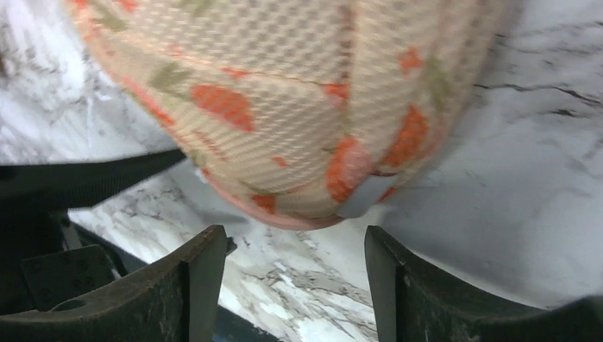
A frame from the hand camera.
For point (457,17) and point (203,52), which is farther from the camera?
point (203,52)
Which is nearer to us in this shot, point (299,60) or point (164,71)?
point (299,60)
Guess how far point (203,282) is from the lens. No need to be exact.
113 millimetres
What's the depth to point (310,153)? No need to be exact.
112 millimetres
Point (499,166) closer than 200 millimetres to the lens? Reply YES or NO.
YES
